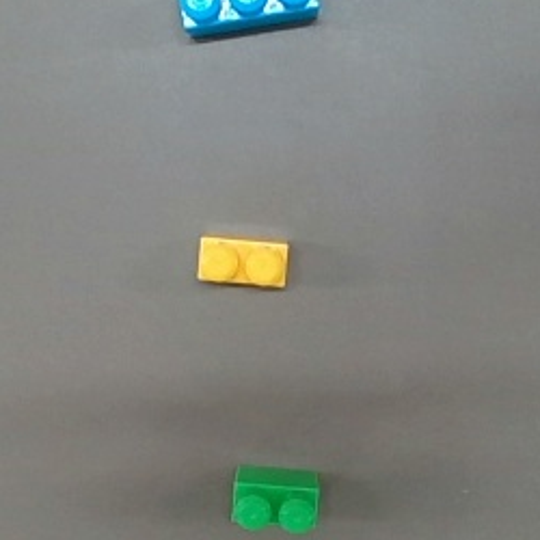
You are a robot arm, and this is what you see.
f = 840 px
Q: will need to grip the green two-stud brick, how wide is it
Answer in centimeters. Roughly is fine. Answer in a sentence.
A: From the image, the width of the green two-stud brick is estimated at 4 centimetres.
Q: How far apart, point to point, are the green two-stud brick at x=277, y=502 and the yellow block at x=243, y=262? Answer in centimeters. Roughly is fine. Answer in a sentence.
A: The Euclidean distance from the green two-stud brick to the yellow block measures 18 centimetres.
Q: How long is the green two-stud brick? Answer in centimeters. Roughly is fine. Answer in a sentence.
A: In real life, the green two-stud brick is about 6 centimetres long.
